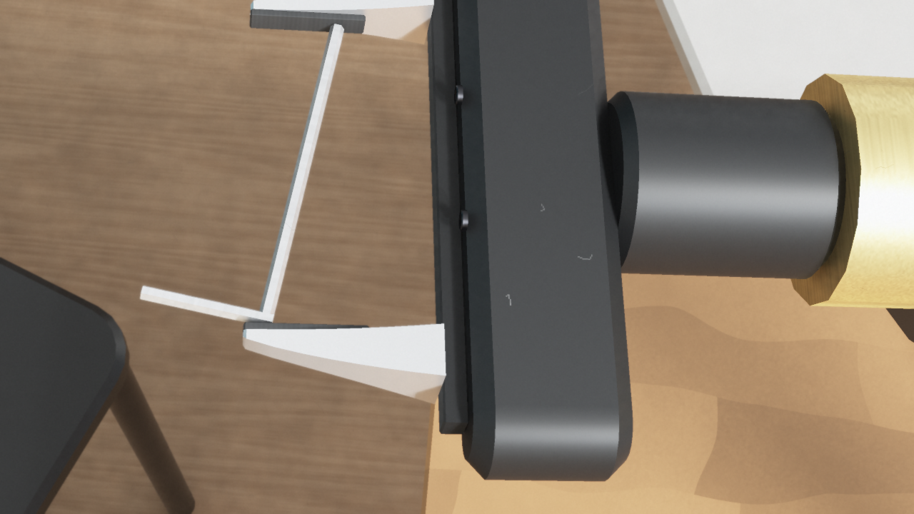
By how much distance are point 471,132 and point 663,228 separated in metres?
0.051

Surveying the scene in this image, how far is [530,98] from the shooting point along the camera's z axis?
41.4 cm

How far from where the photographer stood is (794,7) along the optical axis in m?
1.342

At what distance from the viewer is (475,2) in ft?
1.393

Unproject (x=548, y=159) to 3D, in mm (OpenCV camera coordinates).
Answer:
(22, -23, 408)

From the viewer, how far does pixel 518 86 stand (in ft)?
1.363

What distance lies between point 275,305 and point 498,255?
5.3 cm

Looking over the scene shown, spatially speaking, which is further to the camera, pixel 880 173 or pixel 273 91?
pixel 273 91

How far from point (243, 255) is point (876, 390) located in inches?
41.72

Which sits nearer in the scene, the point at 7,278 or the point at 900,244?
the point at 900,244

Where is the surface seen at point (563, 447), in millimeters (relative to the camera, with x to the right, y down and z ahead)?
(24, 42, 381)

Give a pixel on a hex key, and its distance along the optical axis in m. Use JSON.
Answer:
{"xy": [288, 214], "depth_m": 0.405}

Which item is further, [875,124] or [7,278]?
[7,278]

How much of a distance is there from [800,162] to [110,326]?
0.889m

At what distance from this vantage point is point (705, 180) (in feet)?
1.323

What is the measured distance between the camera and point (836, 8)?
1343 mm

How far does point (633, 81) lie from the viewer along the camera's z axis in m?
1.832

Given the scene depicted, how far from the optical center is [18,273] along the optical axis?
1242 mm
